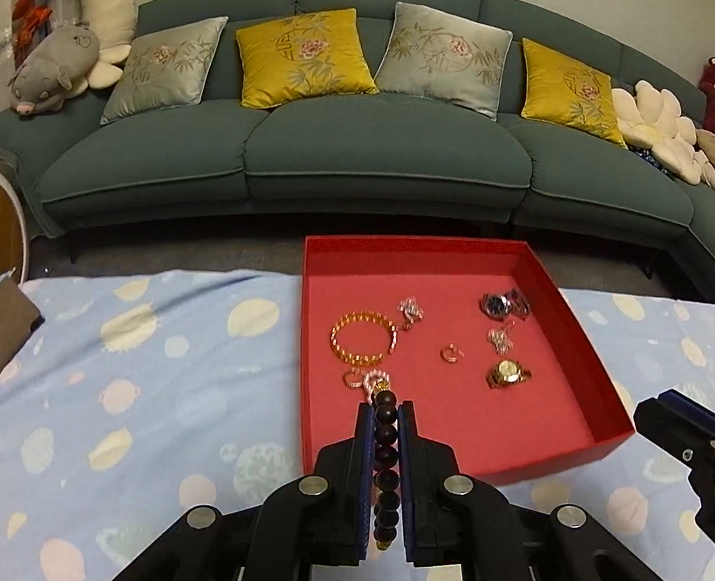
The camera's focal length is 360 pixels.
Q: Pixel [593, 50] and pixel [313, 420]: distance (meters)? Format: JSON
A: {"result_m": 1.749}
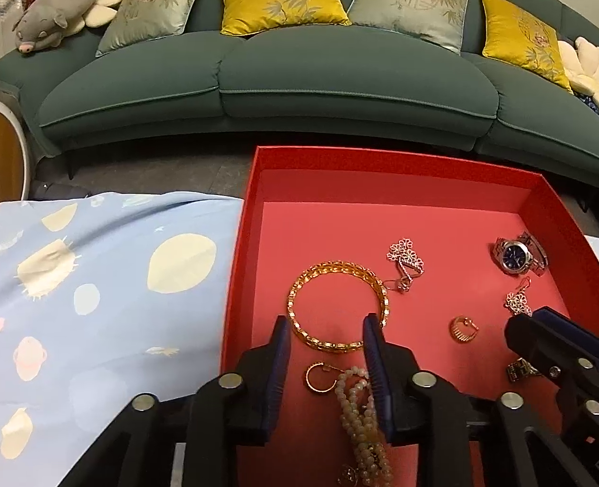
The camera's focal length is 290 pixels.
Q: Pixel [288, 459] and pixel [127, 377]: distance (meters)? Format: JSON
A: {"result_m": 0.098}
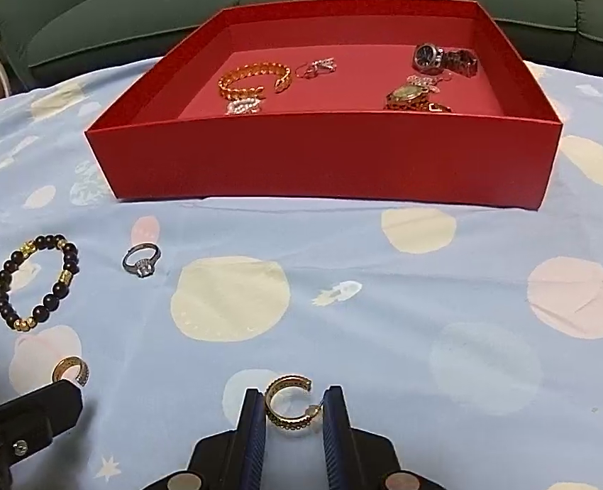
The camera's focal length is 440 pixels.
Q: Pixel [183, 399] and pixel [244, 483]: distance (meters)? Format: JSON
A: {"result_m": 0.080}
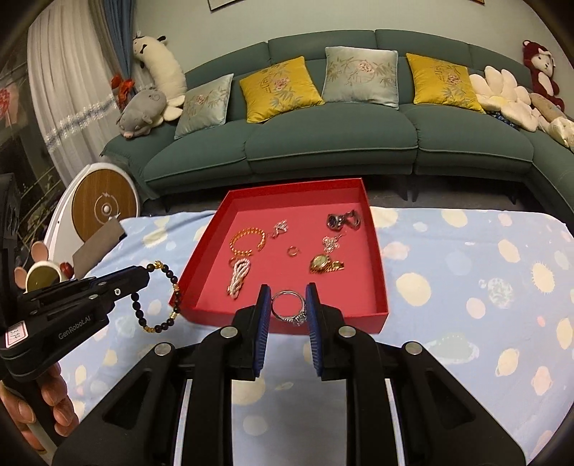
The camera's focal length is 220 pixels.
Q: Pixel [188, 375] and pixel [287, 152]: distance (meters)? Format: JSON
A: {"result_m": 0.844}
